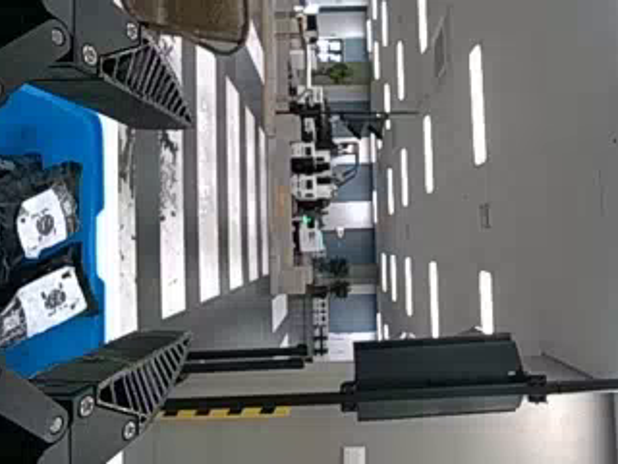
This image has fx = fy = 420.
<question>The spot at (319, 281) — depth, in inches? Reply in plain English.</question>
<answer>The distance between the lens and the spot at (319, 281) is 458.7 inches.</answer>
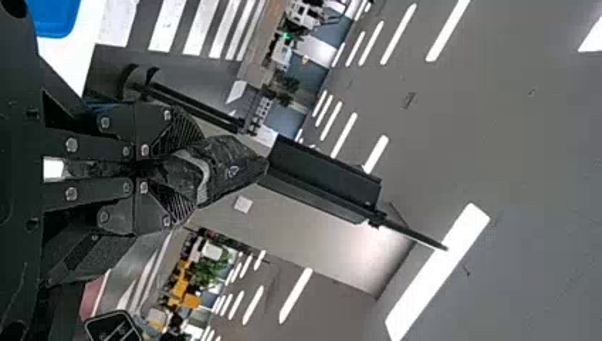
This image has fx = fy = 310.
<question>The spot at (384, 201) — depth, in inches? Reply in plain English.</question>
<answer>The distance between the lens and the spot at (384, 201) is 142.7 inches.</answer>
